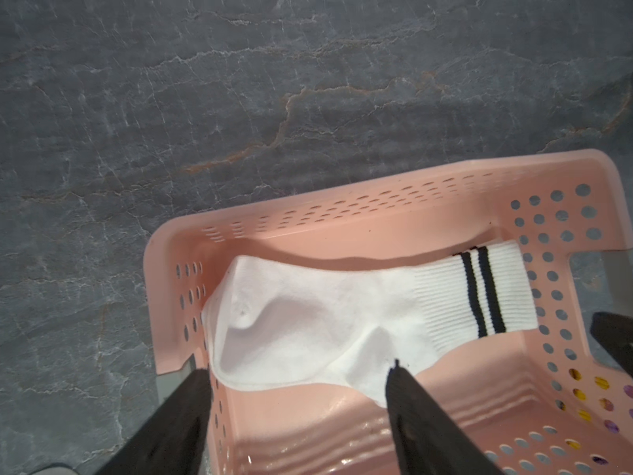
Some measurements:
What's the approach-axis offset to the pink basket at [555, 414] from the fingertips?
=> 7.3 cm.
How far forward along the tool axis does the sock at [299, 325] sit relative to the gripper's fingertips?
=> 7.6 cm.
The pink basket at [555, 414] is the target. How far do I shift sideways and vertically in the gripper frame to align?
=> 22.1 cm to the right / 14.0 cm down.
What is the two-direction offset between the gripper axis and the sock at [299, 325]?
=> 0.4 cm to the right / 4.9 cm down.
